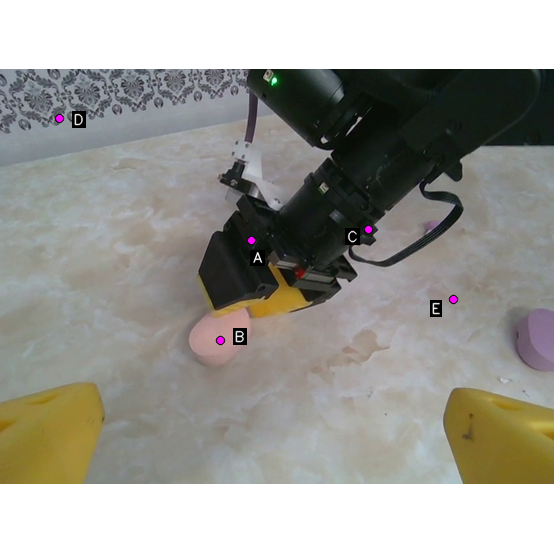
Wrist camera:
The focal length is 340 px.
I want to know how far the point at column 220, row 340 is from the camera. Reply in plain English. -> 29.4 cm.
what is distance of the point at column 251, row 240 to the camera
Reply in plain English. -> Depth: 23.3 cm.
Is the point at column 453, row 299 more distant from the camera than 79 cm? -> no
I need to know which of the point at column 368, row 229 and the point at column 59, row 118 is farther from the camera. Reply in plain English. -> The point at column 59, row 118 lies farther out.
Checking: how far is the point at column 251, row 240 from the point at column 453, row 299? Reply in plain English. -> Around 24.8 cm, point to point.
